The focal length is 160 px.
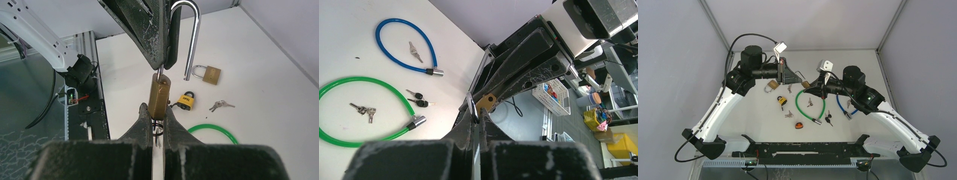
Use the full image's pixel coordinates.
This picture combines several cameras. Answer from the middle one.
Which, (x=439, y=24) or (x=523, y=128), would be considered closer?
(x=439, y=24)

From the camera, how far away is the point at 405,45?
558mm

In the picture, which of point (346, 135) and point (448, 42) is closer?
point (346, 135)

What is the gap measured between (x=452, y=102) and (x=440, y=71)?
0.121 m

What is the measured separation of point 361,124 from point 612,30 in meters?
0.510

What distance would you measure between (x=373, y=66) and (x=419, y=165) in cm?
53.7

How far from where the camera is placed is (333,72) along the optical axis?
0.408 metres

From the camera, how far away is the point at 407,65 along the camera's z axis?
52.7cm

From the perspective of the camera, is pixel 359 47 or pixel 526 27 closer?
pixel 526 27

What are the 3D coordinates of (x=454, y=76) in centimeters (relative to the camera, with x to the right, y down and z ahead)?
(-9.8, -5.9, 64.4)

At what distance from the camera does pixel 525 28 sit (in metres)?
0.169

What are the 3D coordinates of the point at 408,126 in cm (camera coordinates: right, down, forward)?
(-20.4, 10.4, 46.0)

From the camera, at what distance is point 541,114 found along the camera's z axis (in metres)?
0.942

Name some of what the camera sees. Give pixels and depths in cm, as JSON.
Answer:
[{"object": "shackle", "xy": [471, 107], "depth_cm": 13.6}]

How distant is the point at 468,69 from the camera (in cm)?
70.1

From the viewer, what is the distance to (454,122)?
0.575m

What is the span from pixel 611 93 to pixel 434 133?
442.2 cm

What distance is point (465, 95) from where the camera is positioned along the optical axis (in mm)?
644
